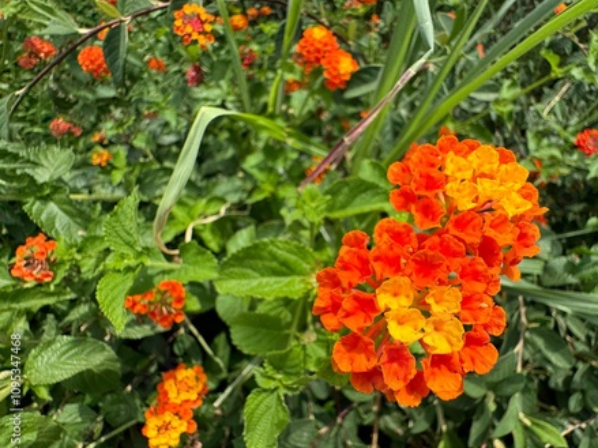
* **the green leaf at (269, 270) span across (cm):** 2.3
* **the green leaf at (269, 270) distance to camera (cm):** 28.8
